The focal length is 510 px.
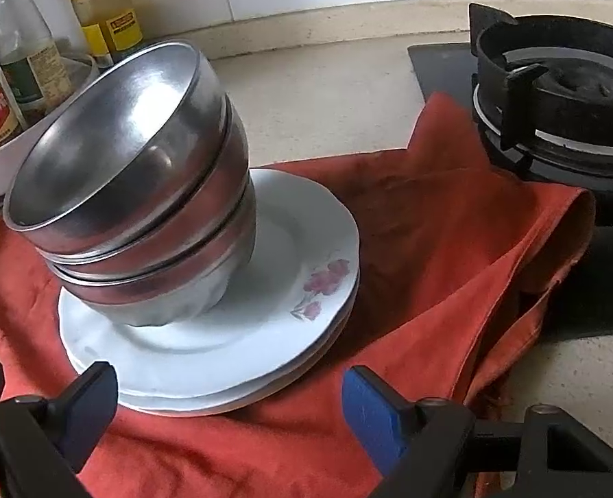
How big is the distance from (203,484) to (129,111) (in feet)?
0.591

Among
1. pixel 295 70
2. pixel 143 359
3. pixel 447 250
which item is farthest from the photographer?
pixel 295 70

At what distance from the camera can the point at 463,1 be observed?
1.790ft

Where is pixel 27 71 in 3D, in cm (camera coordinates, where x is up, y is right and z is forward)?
(17.2, -26.1, 41.4)

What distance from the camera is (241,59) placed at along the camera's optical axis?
1.954 feet

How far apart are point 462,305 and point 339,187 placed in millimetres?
147

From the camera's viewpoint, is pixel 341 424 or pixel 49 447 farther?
pixel 341 424

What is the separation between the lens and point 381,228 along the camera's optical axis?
309 mm

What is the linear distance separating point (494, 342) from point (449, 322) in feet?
0.078

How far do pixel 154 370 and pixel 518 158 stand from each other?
282 millimetres

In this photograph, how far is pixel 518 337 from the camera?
222 millimetres

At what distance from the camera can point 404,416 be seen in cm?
9.7

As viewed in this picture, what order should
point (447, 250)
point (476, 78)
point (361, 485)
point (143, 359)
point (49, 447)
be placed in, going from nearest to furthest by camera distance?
point (49, 447) < point (361, 485) < point (143, 359) < point (447, 250) < point (476, 78)

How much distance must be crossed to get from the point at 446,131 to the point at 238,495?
0.823 ft

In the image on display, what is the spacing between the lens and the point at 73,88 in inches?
18.38

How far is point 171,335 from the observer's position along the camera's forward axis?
0.795 ft

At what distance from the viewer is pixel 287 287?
0.250 metres

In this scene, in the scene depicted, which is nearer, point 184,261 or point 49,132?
point 184,261

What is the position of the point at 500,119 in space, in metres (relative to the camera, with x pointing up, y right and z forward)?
(0.097, 0.150, 0.364)

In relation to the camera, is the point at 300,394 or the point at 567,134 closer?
the point at 300,394

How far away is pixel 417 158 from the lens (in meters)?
0.348

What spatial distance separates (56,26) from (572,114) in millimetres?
627

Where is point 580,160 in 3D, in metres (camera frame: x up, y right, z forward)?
(0.061, 0.194, 0.318)
